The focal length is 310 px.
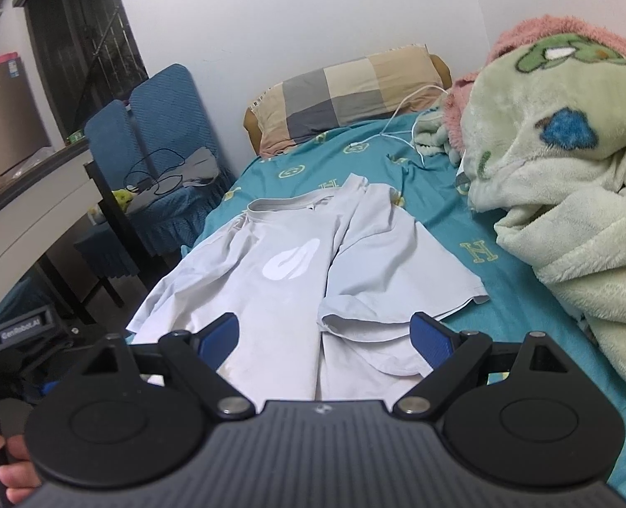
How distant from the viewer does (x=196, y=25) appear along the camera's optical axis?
101.8 centimetres

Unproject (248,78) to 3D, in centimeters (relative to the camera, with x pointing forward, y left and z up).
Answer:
(115.5, 28.6, 75.5)

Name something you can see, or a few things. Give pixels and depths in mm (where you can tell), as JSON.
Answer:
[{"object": "green fleece blanket", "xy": [569, 193], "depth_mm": 196}, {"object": "white cable", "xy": [382, 132]}, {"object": "white T-shirt", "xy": [287, 293], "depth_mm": 378}, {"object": "teal bed sheet", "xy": [523, 301], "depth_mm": 292}, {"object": "checked pillow", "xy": [344, 97], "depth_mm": 933}]

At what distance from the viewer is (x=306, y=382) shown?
0.846 ft

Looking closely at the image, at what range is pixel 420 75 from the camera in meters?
0.897

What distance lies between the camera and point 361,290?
0.333 meters

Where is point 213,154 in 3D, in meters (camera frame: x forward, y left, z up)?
(1.298, 0.454, 0.447)

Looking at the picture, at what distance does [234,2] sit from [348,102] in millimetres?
722

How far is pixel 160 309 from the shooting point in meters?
0.424

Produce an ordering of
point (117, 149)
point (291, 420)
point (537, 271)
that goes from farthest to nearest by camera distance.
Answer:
point (117, 149)
point (537, 271)
point (291, 420)

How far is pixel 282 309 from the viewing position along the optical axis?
1.173 feet

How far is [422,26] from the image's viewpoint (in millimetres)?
941

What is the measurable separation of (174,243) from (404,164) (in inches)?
37.40

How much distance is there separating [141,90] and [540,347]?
5.345 ft

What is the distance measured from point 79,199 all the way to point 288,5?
1.059 meters

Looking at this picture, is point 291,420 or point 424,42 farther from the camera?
point 424,42

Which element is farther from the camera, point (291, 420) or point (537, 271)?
point (537, 271)

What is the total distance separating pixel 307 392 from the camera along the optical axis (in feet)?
0.813
